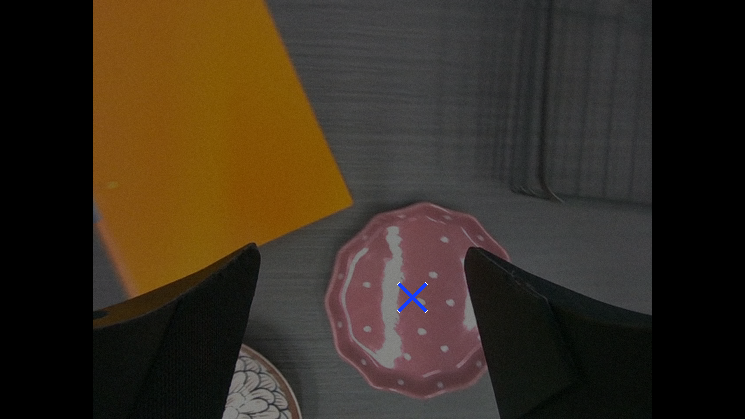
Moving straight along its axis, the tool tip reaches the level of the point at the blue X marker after 79mm.
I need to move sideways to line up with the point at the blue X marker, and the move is 45mm right.
